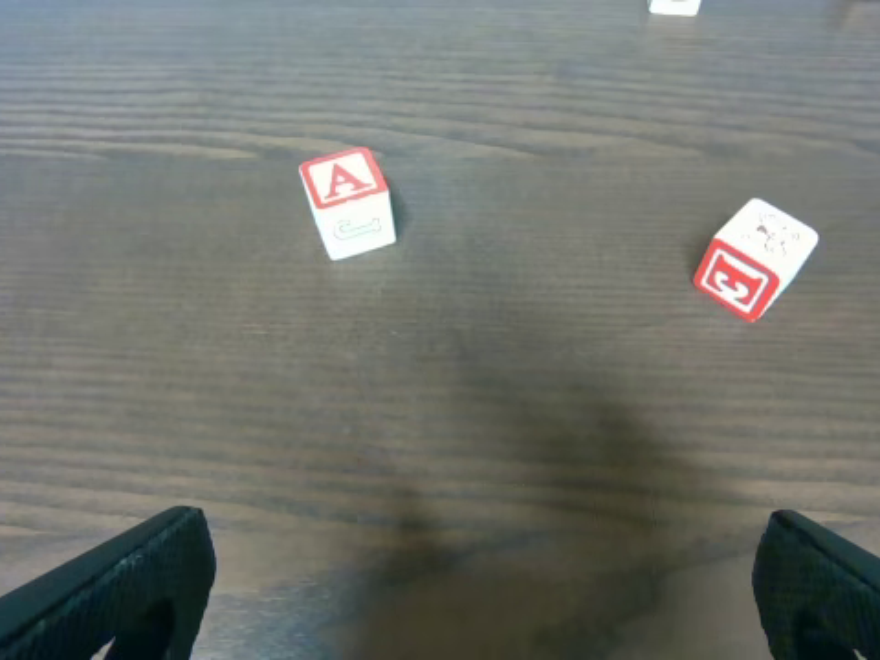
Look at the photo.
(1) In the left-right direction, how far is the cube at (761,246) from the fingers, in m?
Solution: Right 0.106 m.
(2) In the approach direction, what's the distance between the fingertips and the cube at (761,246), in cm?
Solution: Approx. 14.2 cm.
